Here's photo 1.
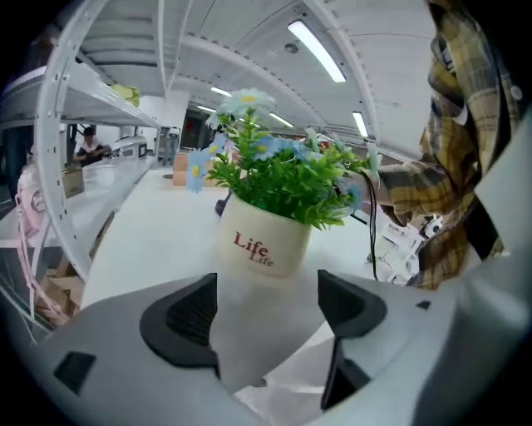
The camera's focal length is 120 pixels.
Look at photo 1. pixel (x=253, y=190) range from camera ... 13.7 cm.
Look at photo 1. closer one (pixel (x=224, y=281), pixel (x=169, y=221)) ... Pixel (x=224, y=281).
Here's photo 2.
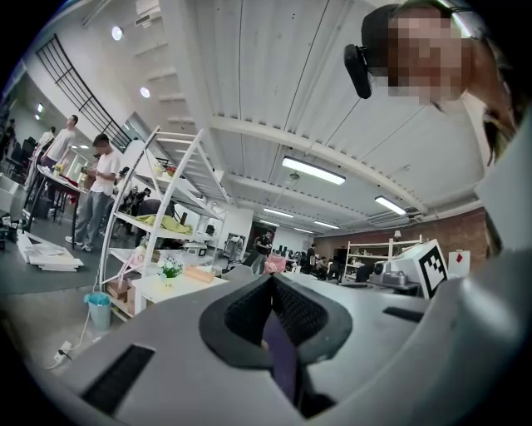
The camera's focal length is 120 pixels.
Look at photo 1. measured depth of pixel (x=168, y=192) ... 25.8 cm.
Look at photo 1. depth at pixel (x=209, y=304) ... 6.4 cm.
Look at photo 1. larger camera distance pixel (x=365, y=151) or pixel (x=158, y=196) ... Pixel (x=365, y=151).
